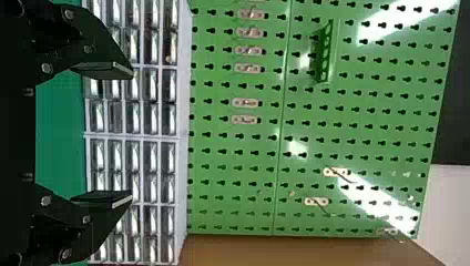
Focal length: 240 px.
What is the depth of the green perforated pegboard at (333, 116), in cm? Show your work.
Actual size ≈ 74.3 cm
Edge pixels: (193, 113), (436, 119)
Size in pixels = √((436 - 193)² + (119 - 113)²) = 243 px
Depth = focal length × actual size / size in pixels = 240 × 74.3 / 243 = 73.4 cm
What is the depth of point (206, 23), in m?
0.660
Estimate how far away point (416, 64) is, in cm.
69.7
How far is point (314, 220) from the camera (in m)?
0.767
